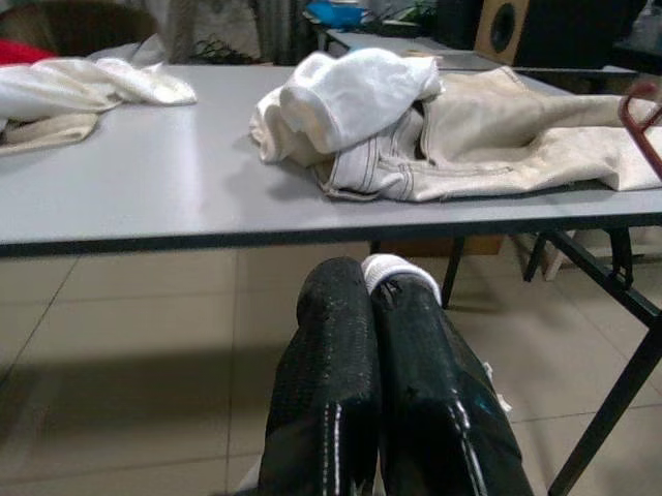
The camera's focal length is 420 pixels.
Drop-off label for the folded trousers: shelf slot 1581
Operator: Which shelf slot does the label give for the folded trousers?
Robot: Shelf slot 1581
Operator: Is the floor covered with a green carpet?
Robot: No, the floor is covered with pale tiles.
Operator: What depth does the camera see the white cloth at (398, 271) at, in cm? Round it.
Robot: 8 centimetres.
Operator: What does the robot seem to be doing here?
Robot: It seems to be handling or sorting clothes on a table.
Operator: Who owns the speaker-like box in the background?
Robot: The photo can't show who owns it, so I can't tell.
